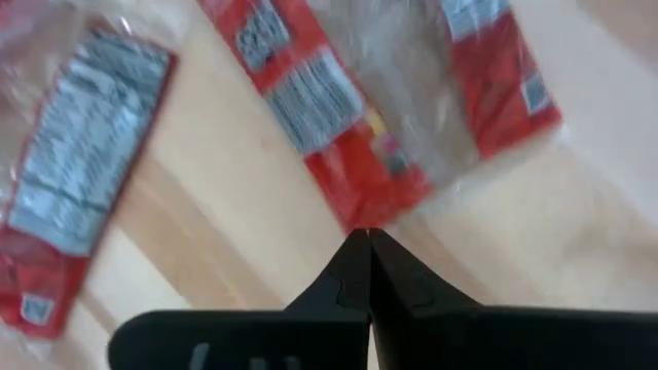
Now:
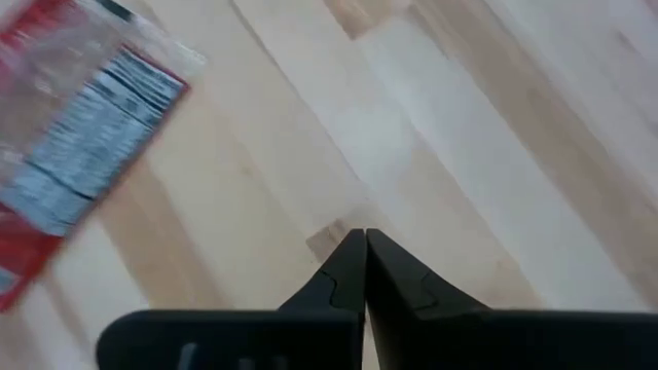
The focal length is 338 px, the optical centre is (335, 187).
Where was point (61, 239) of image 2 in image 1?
[87, 258]
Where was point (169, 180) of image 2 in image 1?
[181, 171]
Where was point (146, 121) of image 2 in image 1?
[140, 111]
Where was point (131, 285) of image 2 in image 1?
[170, 292]
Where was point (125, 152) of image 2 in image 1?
[126, 150]
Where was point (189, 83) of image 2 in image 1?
[176, 53]
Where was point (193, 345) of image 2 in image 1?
on the gripper
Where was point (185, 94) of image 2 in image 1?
[175, 67]
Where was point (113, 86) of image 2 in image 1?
[94, 78]
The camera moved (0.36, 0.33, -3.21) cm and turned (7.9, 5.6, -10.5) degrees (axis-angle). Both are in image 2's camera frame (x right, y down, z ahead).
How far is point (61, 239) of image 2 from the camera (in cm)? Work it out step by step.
Same point in image 1: (87, 258)
Lens distortion: small
Without the rotation = (87, 258) rotated by (-7.9, -5.6, 10.5) degrees = (8, 260)
Disparity in x = 8 - 61 = -53 px
Pixels from centre = 8 - 335 = -327 px
Depth = (focal length * move right - pixels from centre * move ahead) / disparity = (338 * 0.36 - (-327) * (-3.21)) / (-53) = (121.68 - 1049.67) / (-53) = -927.99 / (-53) = 17.5 cm
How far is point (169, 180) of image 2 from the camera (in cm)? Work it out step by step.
Same point in image 1: (181, 171)
Lens distortion: small
Without the rotation = (181, 171) rotated by (-7.9, -5.6, 10.5) degrees = (141, 185)
Disparity in x = 141 - 169 = -28 px
Pixels from centre = 141 - 335 = -194 px
Depth = (focal length * move right - pixels from centre * move ahead) / disparity = (338 * 0.36 - (-194) * (-3.21)) / (-28) = (121.68 - 622.74) / (-28) = -501.06 / (-28) = 17.9 cm
